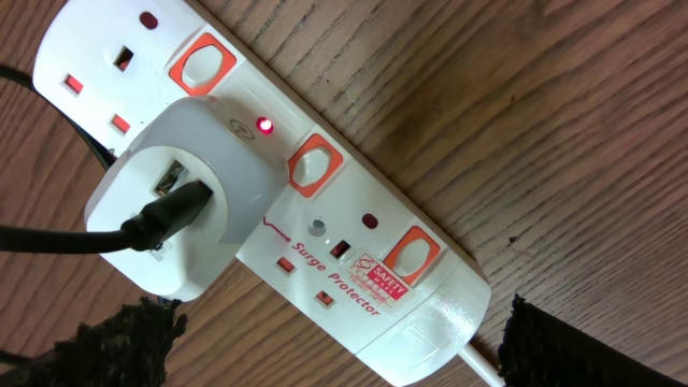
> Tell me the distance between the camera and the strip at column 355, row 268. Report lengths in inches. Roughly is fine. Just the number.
6
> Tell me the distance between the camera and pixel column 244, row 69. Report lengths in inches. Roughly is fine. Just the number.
5
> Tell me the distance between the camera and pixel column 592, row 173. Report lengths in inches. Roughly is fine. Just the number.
6
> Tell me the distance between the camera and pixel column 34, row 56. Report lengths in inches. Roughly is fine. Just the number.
6
